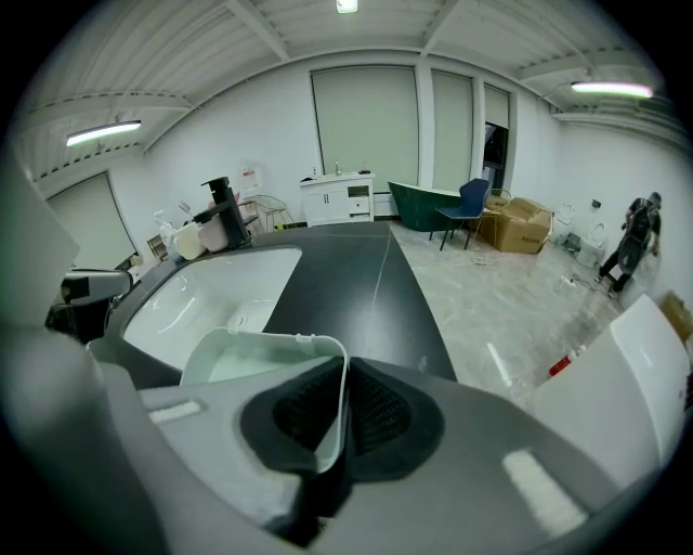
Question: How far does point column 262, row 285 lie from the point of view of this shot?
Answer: Seen from the camera, point column 262, row 285 lies at a depth of 38.8 cm.

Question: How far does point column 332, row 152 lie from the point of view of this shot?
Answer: Seen from the camera, point column 332, row 152 lies at a depth of 226.2 cm.

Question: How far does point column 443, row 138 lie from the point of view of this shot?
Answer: Seen from the camera, point column 443, row 138 lies at a depth of 197.6 cm.

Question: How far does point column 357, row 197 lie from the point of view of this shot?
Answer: Seen from the camera, point column 357, row 197 lies at a depth of 212.8 cm.

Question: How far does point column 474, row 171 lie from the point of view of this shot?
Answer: Seen from the camera, point column 474, row 171 lies at a depth of 216.4 cm.

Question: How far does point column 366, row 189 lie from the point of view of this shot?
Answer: Seen from the camera, point column 366, row 189 lies at a depth of 207.1 cm.

